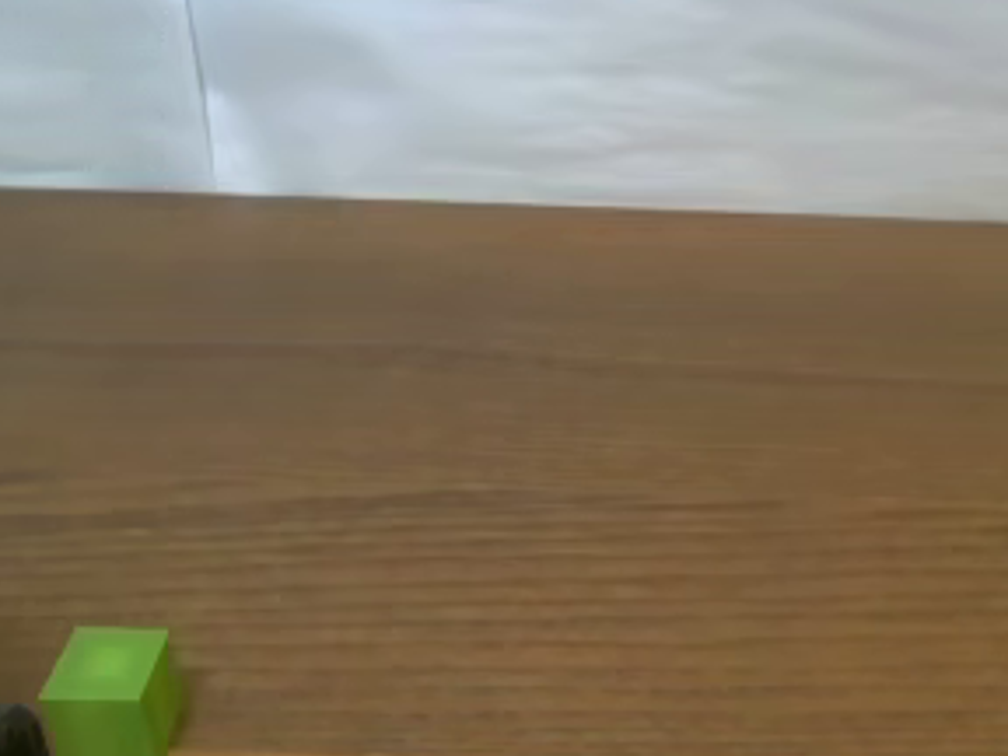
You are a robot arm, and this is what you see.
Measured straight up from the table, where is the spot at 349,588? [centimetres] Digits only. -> 0.0
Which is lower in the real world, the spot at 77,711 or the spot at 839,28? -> spot at 77,711
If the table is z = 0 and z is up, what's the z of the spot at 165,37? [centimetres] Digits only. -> 8.5
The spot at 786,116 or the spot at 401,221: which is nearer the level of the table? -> spot at 401,221
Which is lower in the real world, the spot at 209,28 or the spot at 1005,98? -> spot at 1005,98
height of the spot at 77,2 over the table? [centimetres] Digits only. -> 10.1
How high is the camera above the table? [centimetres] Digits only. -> 25.0
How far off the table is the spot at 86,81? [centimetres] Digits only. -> 6.0
